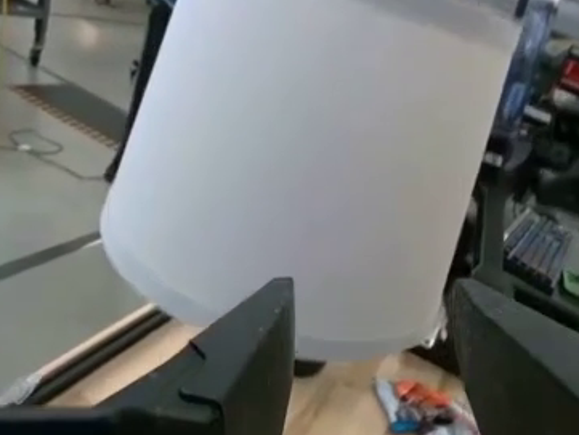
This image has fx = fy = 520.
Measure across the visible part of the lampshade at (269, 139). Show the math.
True size ≈ 19.8 cm
Edge pixels: (145, 97), (465, 207)
Apparent size = √((465 − 145)² + (207 − 97)²) = 338 px
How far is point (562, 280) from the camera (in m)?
1.121
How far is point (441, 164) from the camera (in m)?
0.287
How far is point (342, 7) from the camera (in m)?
0.242
